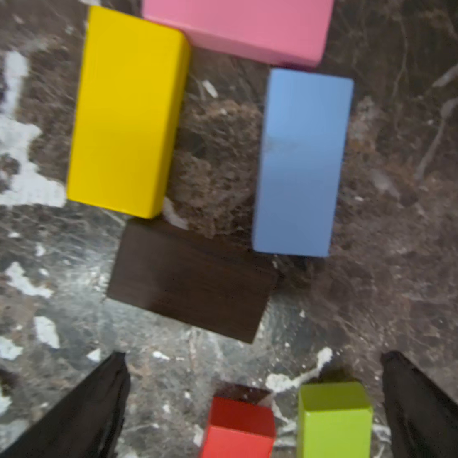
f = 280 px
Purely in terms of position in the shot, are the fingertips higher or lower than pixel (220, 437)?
higher
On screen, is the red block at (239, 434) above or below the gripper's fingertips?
below
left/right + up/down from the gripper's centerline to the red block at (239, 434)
left: 0.7 centimeters; down: 4.4 centimeters
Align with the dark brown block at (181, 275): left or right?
left
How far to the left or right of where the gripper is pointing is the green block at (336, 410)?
right: 3.4 centimeters
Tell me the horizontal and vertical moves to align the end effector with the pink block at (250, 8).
left: 0.2 centimeters; up: 10.2 centimeters
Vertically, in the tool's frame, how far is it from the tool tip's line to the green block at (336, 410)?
down: 3.7 centimeters
